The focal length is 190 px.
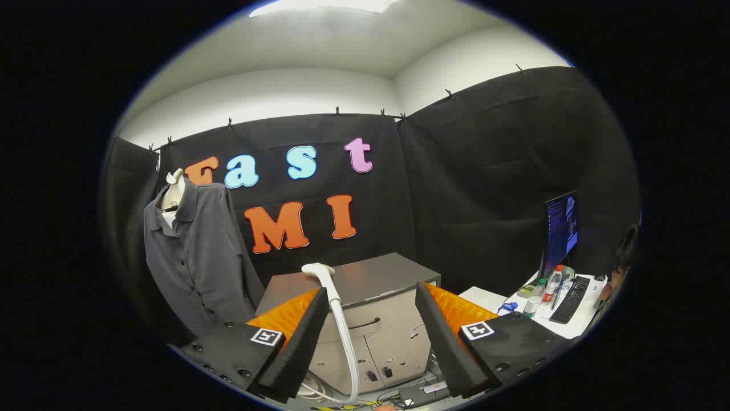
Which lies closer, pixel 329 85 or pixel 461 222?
pixel 461 222

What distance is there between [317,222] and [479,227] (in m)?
1.096

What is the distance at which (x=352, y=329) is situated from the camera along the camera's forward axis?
45.9 cm

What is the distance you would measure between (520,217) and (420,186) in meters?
0.828

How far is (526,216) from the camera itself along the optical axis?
78.2cm

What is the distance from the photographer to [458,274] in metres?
1.223

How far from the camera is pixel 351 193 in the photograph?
1.373 meters

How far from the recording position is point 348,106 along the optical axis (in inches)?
75.25

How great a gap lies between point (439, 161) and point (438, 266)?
3.064 feet

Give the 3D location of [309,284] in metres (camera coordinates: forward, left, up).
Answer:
(0.582, 0.210, -0.284)

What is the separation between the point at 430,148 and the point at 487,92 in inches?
27.48

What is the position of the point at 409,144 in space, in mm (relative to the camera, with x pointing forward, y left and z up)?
(1489, -339, 677)

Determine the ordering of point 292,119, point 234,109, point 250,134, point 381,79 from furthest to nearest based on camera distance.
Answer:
point 381,79 → point 234,109 → point 292,119 → point 250,134

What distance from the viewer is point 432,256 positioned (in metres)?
1.427

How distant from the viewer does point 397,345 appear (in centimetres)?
52.5

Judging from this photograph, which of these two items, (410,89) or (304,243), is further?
(410,89)

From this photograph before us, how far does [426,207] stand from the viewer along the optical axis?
1.427m

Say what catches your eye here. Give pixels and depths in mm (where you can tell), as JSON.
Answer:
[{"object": "monitor", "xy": [562, 228]}, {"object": "grey cabinet", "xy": [365, 308], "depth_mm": 475}, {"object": "grey shirt", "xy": [197, 257]}, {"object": "worktop", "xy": [570, 319]}]
